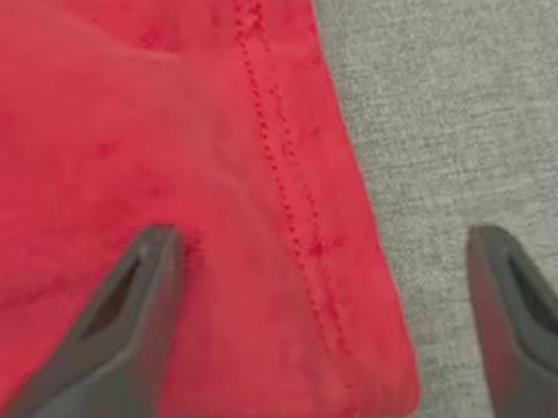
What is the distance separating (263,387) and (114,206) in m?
0.037

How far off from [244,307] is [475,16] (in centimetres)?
9.0

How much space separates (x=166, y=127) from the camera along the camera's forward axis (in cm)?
11.9

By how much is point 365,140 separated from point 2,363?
8.1 centimetres

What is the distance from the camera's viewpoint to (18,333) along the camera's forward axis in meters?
0.119

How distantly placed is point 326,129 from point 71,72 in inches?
2.01

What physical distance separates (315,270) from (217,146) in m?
0.029

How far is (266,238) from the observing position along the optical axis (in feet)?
0.404

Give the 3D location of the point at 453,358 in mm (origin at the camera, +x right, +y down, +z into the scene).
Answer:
(32, 27, 131)

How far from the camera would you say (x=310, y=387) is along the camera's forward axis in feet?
0.375

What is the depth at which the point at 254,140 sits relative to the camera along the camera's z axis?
137 millimetres

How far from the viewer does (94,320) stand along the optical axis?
0.296ft

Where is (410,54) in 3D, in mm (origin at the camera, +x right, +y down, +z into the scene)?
(29, -34, 157)

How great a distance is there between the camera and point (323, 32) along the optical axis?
16.2 cm

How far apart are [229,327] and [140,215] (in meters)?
0.023

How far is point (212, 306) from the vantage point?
0.113 metres

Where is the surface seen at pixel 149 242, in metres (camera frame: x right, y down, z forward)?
(-0.019, 0.005, 0.104)

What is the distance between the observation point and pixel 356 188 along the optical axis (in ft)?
0.452
